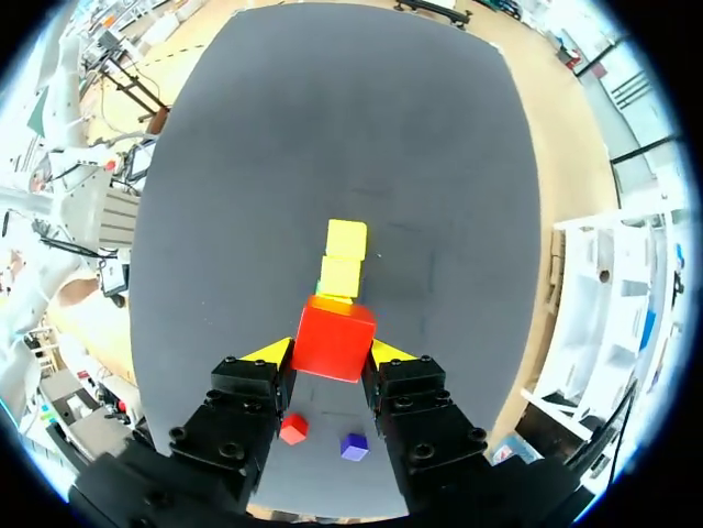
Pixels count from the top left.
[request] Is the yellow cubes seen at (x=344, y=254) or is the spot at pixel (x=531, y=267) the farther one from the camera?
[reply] the spot at pixel (x=531, y=267)
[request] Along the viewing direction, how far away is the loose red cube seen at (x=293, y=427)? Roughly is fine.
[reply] approximately 24 cm
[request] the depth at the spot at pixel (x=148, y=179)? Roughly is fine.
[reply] approximately 28 cm
